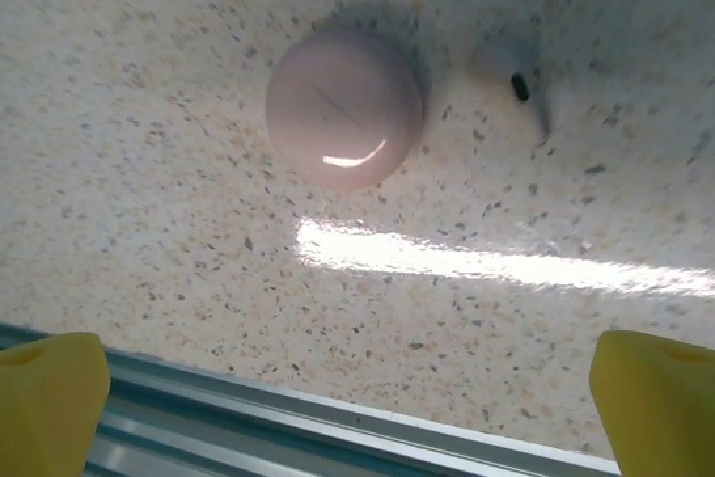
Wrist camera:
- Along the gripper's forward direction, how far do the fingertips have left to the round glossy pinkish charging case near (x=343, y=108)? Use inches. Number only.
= 3.1
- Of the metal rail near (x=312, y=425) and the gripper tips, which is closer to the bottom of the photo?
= the metal rail near (x=312, y=425)
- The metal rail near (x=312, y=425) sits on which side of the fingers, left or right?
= left
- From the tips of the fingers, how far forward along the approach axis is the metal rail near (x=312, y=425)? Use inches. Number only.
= 2.8
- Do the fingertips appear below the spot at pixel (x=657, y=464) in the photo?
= no
